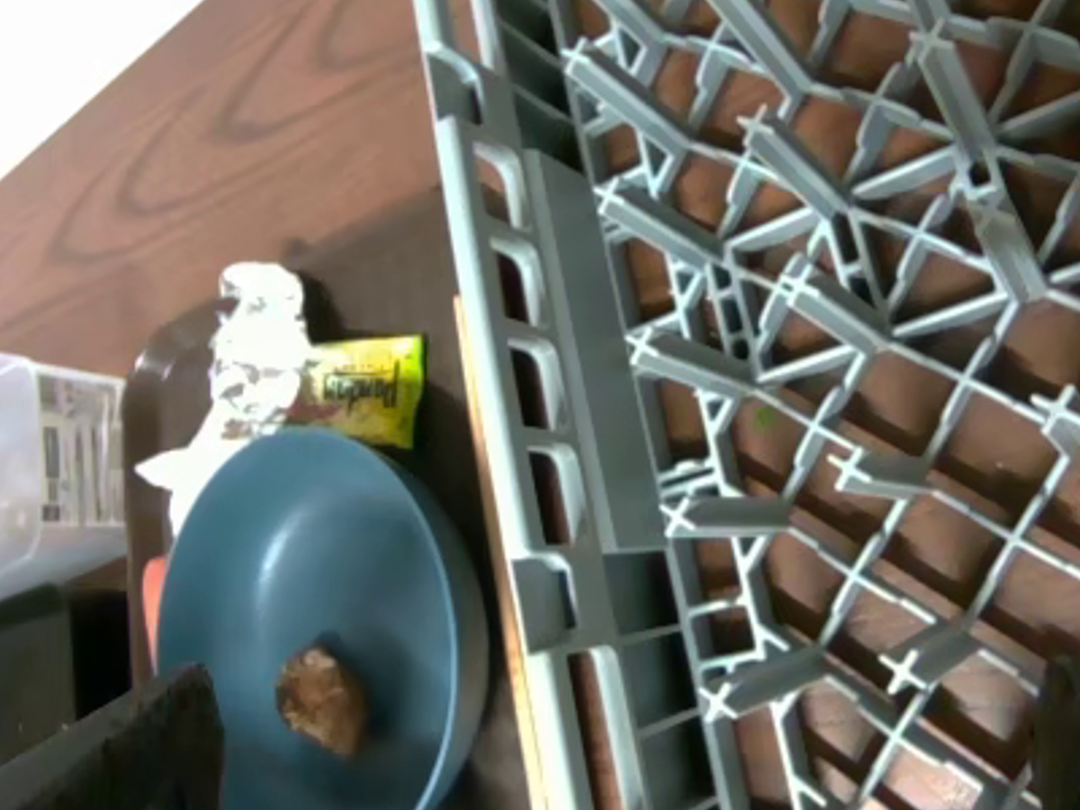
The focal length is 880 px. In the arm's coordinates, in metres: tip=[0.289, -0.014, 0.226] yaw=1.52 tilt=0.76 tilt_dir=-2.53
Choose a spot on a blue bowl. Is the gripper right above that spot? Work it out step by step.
Blue bowl: pixel (317, 554)
Going straight down, the gripper lands at: (984, 606)
Error right in the image: about -0.325 m
Error up in the image: about 0.012 m
Image right, in the arm's axes = (cos(yaw), sin(yaw)) = (cos(1.52), sin(1.52)) = (0.051, 0.999)
Image up, in the arm's axes = (-sin(yaw), cos(yaw)) = (-0.999, 0.051)
Move = error right * image right + error up * image up = -0.325 * (0.051, 0.999) + 0.012 * (-0.999, 0.051) = (-0.029, -0.324) m
Goal = tip + move = (0.289, -0.014) + (-0.029, -0.324) = (0.260, -0.338) m
Length of the move = sqrt((-0.029)^2 + (-0.324)^2) = 0.325 m
Lined up (within 0.02 m)? 0.325 >= 0.02, so no
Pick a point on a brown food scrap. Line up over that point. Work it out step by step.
Brown food scrap: pixel (317, 692)
Going straight down, the gripper lands at: (984, 606)
Error right in the image: about -0.299 m
Error up in the image: about -0.052 m
Image right, in the arm's axes = (cos(yaw), sin(yaw)) = (cos(1.52), sin(1.52)) = (0.051, 0.999)
Image up, in the arm's axes = (-sin(yaw), cos(yaw)) = (-0.999, 0.051)
Move = error right * image right + error up * image up = -0.299 * (0.051, 0.999) + (-0.052) * (-0.999, 0.051) = (0.037, -0.301) m
Goal = tip + move = (0.289, -0.014) + (0.037, -0.301) = (0.326, -0.315) m
Length of the move = sqrt(0.037^2 + (-0.301)^2) = 0.303 m
Already lined up (within 0.02 m)? 0.303 >= 0.02, so no
